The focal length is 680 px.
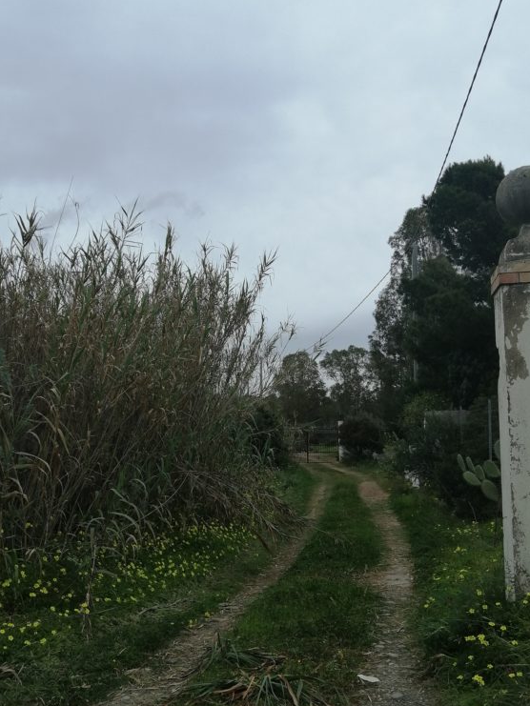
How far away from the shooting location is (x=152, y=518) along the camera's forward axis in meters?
6.30

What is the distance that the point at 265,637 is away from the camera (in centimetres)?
411

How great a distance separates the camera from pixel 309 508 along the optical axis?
37.0ft

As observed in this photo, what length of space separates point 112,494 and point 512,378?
3.26m

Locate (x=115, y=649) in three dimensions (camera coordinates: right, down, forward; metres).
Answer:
(-0.89, 1.78, 3.93)

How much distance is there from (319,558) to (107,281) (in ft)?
11.5

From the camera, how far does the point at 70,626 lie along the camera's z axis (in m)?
4.11

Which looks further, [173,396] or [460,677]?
[173,396]

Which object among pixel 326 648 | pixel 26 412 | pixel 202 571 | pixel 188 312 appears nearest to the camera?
pixel 326 648

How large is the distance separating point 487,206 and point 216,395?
398 inches

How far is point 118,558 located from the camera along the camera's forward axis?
17.3 feet

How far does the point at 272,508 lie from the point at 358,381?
1185 inches

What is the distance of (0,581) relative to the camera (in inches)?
173

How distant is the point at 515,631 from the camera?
3.57 meters

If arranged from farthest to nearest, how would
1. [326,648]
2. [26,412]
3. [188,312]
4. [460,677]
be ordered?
[188,312] → [26,412] → [326,648] → [460,677]

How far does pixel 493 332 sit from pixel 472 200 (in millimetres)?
4439

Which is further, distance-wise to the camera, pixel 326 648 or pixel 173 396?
pixel 173 396

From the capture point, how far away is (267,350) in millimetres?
8390

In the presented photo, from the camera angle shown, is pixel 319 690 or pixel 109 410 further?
pixel 109 410

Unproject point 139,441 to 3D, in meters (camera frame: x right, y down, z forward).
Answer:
(-1.13, 0.80, 6.04)

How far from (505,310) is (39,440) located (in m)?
3.25

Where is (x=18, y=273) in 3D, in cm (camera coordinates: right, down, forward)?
(-213, -68, 583)

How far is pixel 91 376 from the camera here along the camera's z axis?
18.0 feet
